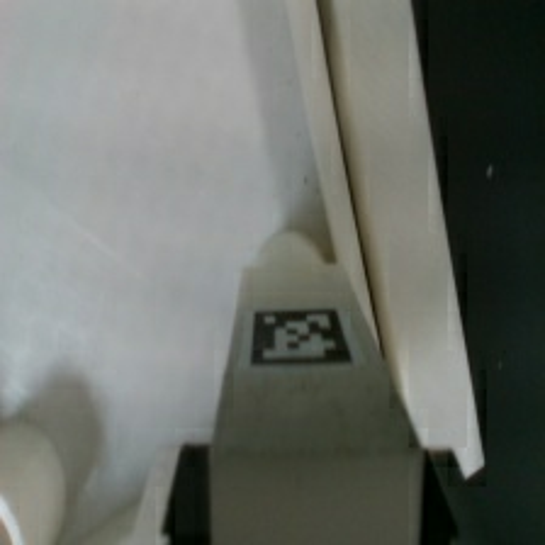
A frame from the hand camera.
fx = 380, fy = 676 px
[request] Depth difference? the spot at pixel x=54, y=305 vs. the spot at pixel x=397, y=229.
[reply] approximately 1.1 inches
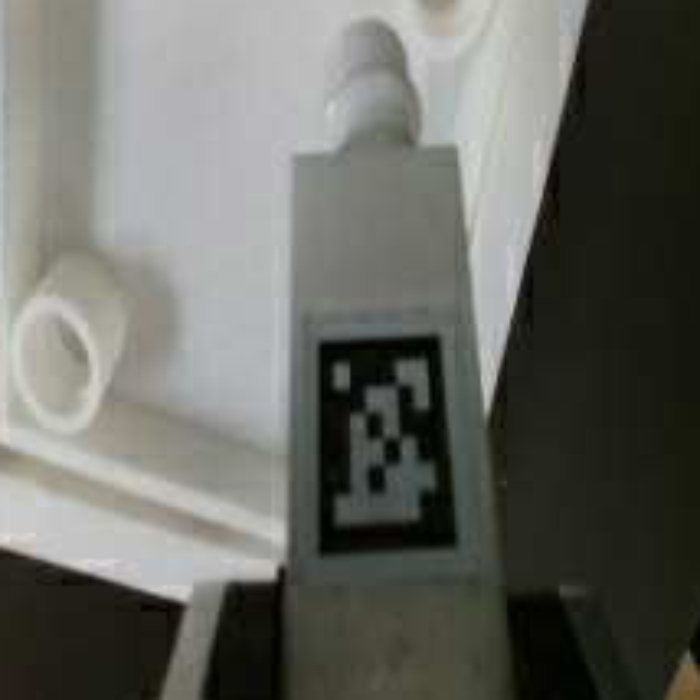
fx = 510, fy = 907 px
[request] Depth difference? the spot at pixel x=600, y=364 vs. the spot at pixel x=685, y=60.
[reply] approximately 1.5 inches
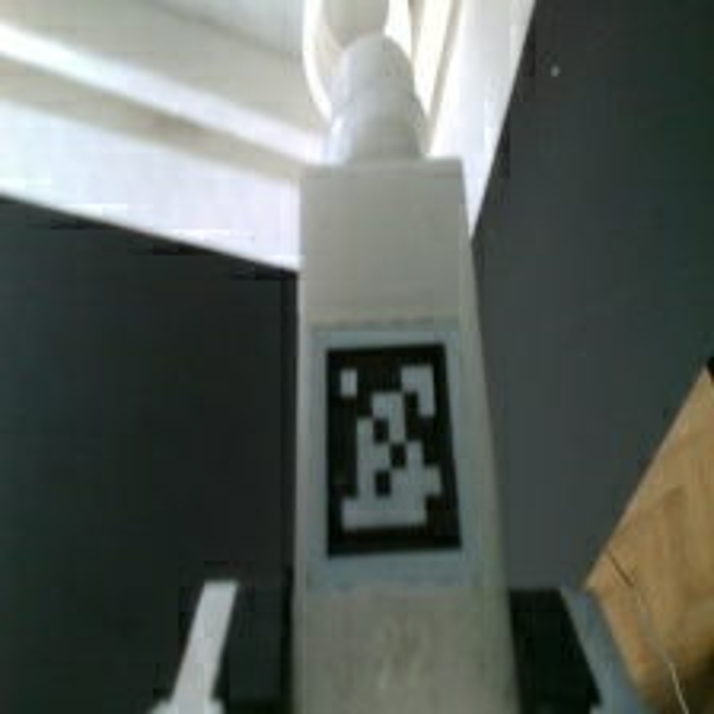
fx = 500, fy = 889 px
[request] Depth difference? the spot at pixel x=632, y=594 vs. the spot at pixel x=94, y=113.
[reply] approximately 68.6 inches
